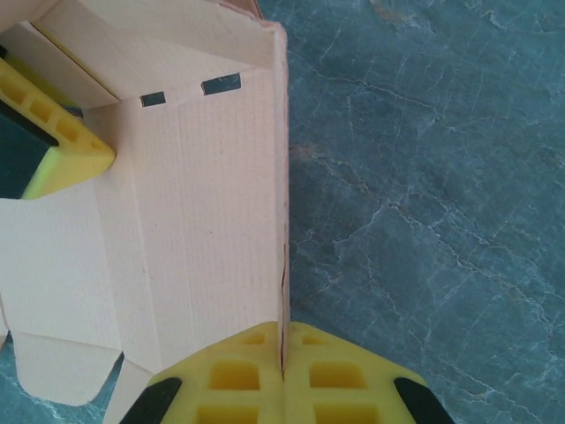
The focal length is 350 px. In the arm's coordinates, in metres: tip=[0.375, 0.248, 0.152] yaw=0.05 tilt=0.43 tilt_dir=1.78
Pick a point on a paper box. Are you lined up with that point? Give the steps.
Paper box: at (154, 260)
Spot straight below the gripper: (301, 257)
Offset right in the image ~ -0.079 m
Offset up in the image ~ 0.005 m
Image right, in the arm's axes = (cos(yaw), sin(yaw)) = (cos(0.05), sin(0.05)) = (0.999, 0.050)
Image up, in the arm's axes = (-sin(yaw), cos(yaw)) = (-0.050, 0.999)
Move = offset right * image right + offset up * image up = -0.079 * (0.999, 0.050) + 0.005 * (-0.050, 0.999) = (-0.079, 0.001) m
New position = tip + move = (0.375, 0.248) + (-0.079, 0.001) = (0.296, 0.249) m
Length of the move = sqrt((-0.079)**2 + 0.001**2) = 0.079 m
Lined up (within 0.02 m)? 0.079 >= 0.02, so no
